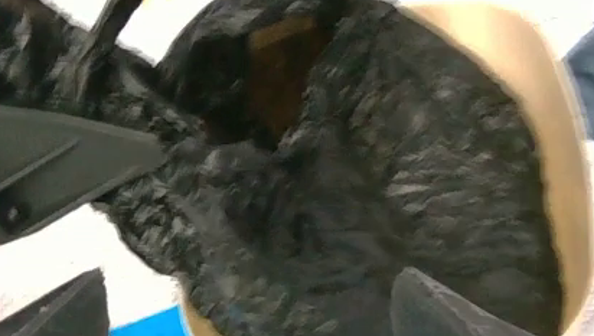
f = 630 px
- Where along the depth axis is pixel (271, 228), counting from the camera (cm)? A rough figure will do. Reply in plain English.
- I'd say 27 cm.
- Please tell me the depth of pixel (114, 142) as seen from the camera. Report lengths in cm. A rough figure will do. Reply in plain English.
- Estimated at 23 cm.
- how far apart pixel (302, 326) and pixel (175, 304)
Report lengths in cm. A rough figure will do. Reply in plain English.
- Around 38 cm, point to point.
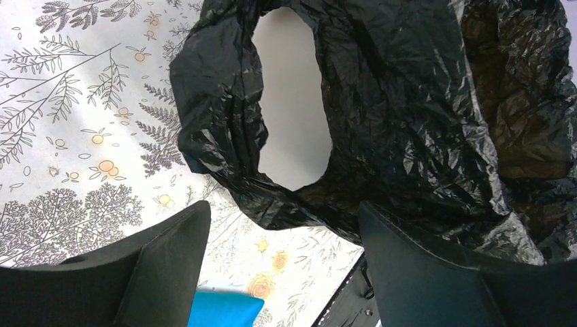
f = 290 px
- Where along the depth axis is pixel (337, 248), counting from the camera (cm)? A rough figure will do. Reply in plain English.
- I'd say 45 cm.
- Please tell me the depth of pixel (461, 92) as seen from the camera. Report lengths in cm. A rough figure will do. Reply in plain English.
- Estimated at 10 cm.
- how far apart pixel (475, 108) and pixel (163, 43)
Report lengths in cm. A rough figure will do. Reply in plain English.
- Around 29 cm, point to point.
